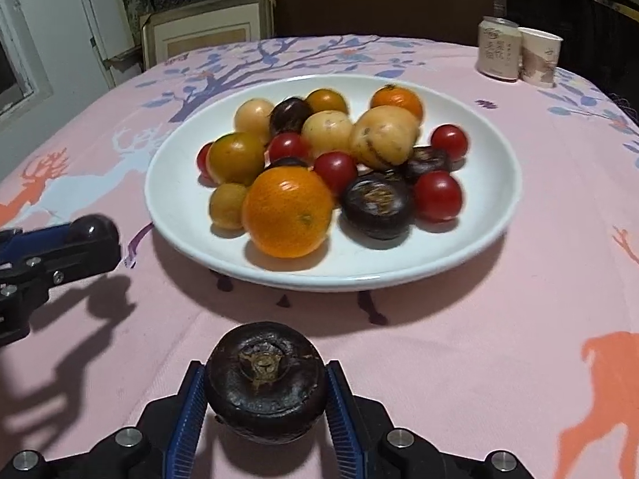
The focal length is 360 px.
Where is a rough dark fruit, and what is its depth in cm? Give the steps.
Pixel: (267, 387)
Opposite edges: (206, 382), (327, 382)
Apparent size = 327 − 206 = 121 px
Actual size ≈ 3.9 cm
Distance = focal length × actual size / apparent size = 360 × 3.9 / 121 = 11.6 cm
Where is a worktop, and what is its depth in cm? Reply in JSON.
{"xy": [554, 350], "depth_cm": 13.4}
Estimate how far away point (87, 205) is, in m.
0.286
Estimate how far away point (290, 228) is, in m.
0.168
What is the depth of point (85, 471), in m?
0.062
